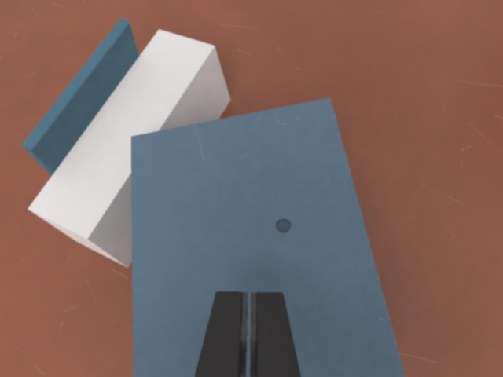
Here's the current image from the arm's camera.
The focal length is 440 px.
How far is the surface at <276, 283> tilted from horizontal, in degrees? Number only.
0
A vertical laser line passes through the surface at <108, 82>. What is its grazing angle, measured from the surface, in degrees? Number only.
13
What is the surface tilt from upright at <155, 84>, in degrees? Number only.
90
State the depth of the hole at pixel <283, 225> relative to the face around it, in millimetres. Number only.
4
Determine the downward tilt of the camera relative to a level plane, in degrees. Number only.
63
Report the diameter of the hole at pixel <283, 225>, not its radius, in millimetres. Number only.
6
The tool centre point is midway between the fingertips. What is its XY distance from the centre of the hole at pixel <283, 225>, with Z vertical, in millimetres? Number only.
38
